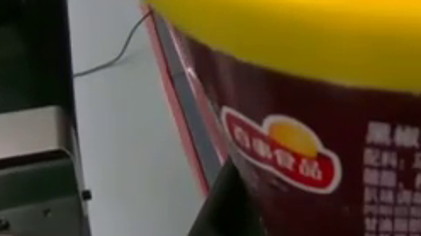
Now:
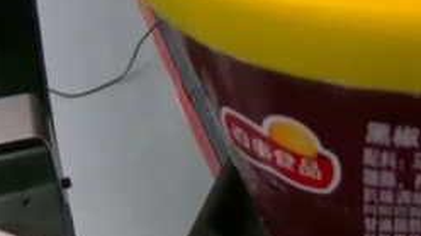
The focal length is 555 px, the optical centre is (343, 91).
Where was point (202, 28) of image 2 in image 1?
on the gripper
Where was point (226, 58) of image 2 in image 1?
on the gripper
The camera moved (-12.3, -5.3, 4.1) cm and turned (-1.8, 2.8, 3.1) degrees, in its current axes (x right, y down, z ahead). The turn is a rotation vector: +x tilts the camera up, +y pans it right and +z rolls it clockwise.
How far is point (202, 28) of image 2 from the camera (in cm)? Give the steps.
Match in image 1: it moves with the camera, so can't triangulate
Depth ≈ 4.7 cm
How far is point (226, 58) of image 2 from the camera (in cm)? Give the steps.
Match in image 1: it moves with the camera, so can't triangulate
Depth ≈ 4.9 cm
